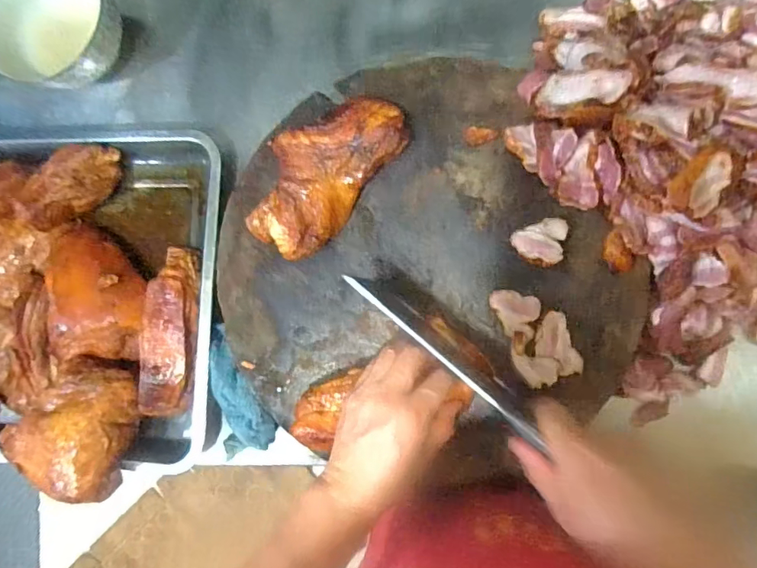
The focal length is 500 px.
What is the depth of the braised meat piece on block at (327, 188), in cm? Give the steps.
Edge pixels: (374, 97), (260, 241)
Physical span: about 18.0 cm
Span in pixels = sqrt((374 - 260)^2 + (241 - 97)^2) = 184 px
Distance = focal length * physical span / span in pixels = 500 * 18.0 / 184 = 48.9 cm
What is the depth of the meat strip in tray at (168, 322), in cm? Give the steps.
Edge pixels: (177, 246), (160, 417)
Physical span: about 20.0 cm
Span in pixels = sqrt((177 - 160)^2 + (417 - 246)^2) = 172 px
Distance = focal length * physical span / span in pixels = 500 * 20.0 / 172 = 58.1 cm
